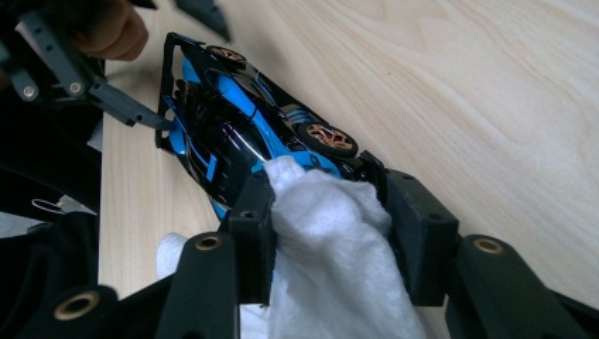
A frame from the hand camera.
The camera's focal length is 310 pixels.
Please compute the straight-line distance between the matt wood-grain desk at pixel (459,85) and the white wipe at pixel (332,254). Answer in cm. 11.3
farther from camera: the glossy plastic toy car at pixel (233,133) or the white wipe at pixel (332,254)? glossy plastic toy car
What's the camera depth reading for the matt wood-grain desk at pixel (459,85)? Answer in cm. 14.6
